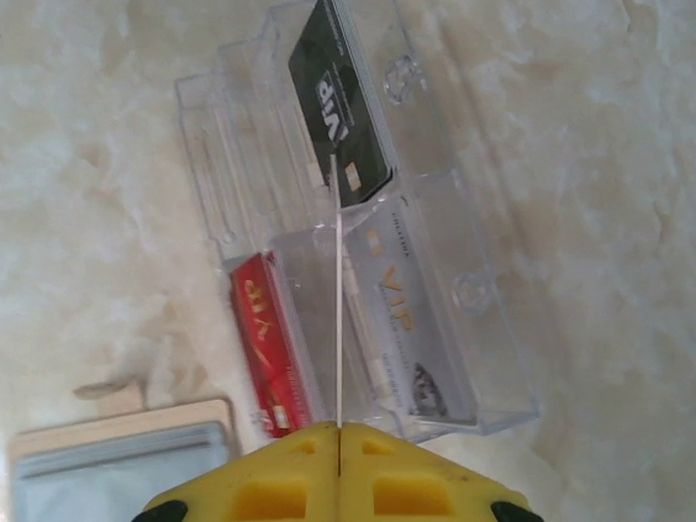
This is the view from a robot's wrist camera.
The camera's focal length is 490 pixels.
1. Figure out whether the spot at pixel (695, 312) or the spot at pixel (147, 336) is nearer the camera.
The spot at pixel (147, 336)
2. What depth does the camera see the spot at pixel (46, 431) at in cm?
Roughly 22.9 cm
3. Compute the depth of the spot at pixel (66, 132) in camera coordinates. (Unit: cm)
Roughly 26.1 cm
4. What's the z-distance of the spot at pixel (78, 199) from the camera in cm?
Roughly 25.5 cm
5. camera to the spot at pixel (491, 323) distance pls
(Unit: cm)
Roughly 28.2 cm
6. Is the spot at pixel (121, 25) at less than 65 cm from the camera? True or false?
True
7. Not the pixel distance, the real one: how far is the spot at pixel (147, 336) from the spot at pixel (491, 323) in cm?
Roughly 19.0 cm
